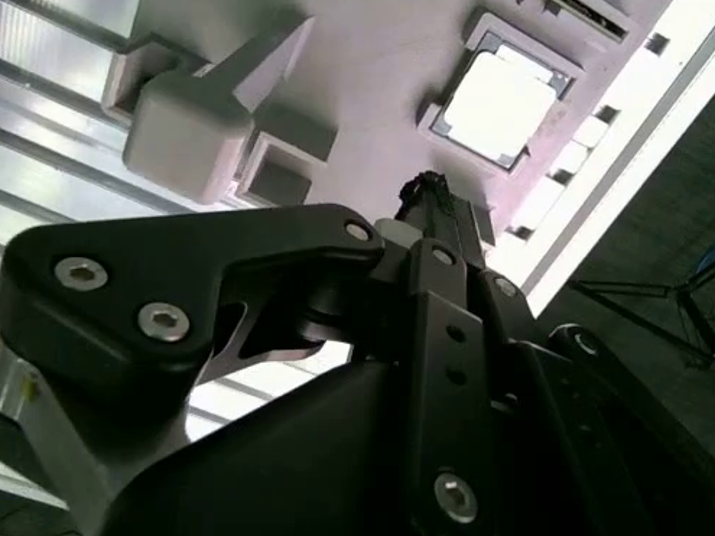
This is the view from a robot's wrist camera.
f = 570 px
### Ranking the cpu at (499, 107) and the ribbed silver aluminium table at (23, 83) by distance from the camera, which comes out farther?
The ribbed silver aluminium table.

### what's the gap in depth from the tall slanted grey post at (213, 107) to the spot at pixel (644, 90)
11.9 centimeters.

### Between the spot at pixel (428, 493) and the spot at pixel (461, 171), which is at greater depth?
The spot at pixel (461, 171).

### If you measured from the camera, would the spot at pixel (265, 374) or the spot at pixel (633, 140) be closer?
The spot at pixel (633, 140).

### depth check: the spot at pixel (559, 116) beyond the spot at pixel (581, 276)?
No.

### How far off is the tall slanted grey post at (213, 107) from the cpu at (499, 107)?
15.7 centimeters.

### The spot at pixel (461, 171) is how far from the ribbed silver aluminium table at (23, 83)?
23.6 centimeters.

